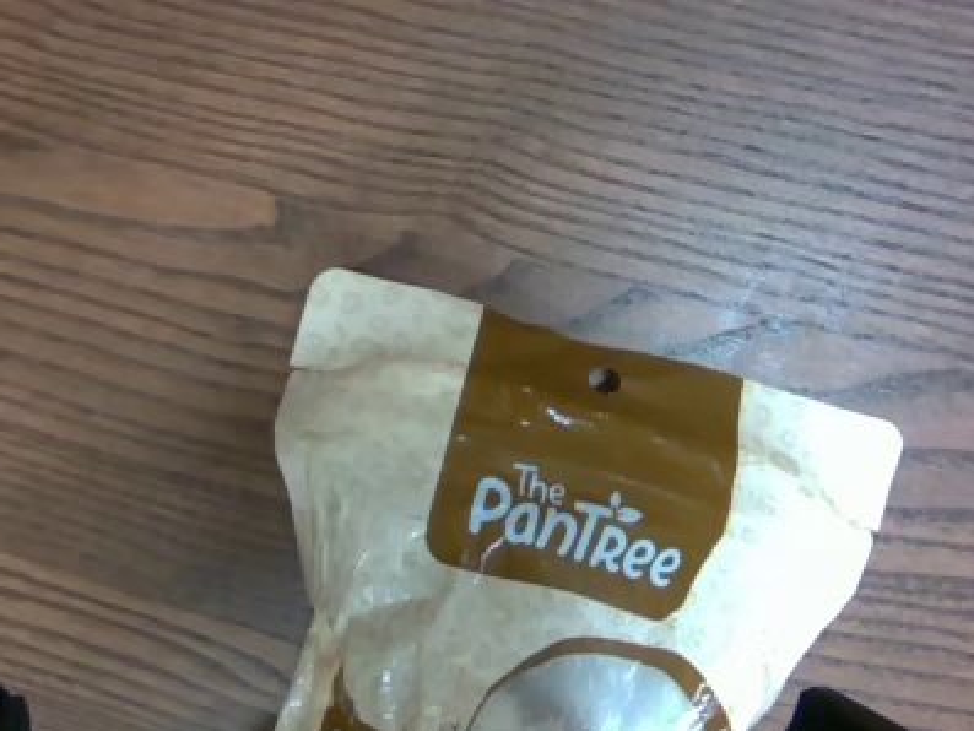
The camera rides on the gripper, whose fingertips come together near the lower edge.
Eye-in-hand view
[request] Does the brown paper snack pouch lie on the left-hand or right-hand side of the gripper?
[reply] The answer is right.
